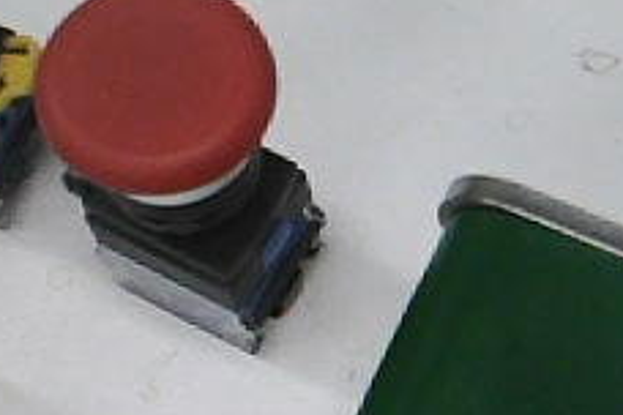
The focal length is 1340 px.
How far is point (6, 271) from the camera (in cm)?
28.5
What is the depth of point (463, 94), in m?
0.301
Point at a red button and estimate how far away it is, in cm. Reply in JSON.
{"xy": [159, 72], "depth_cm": 21.5}
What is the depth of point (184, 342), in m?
0.281
